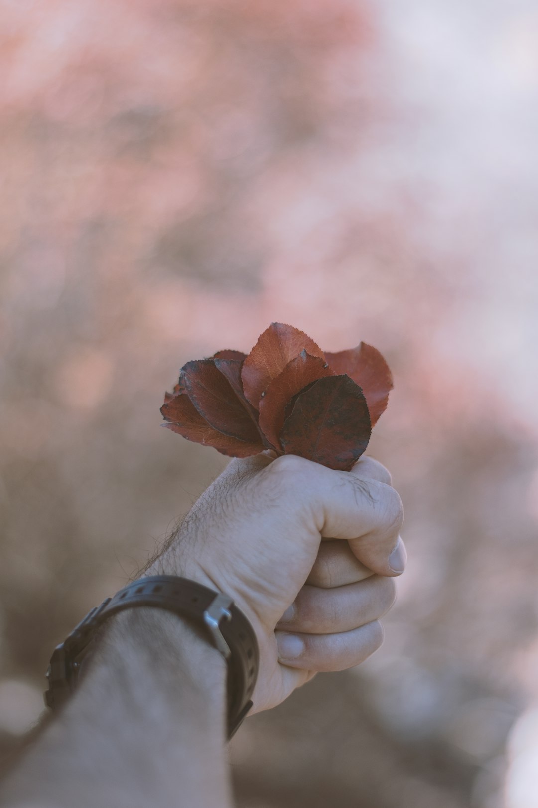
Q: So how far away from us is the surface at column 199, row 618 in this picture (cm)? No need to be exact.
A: 33cm
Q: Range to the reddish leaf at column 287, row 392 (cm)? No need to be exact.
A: 35cm
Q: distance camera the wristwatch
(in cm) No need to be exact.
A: 33cm
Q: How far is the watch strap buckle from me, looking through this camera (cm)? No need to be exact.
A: 33cm
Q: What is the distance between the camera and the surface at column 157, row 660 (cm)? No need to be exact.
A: 31cm
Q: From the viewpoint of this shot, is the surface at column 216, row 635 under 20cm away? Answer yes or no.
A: no
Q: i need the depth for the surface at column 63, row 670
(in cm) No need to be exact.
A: 34cm
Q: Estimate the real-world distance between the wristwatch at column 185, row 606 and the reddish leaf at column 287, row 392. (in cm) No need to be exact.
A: 9cm
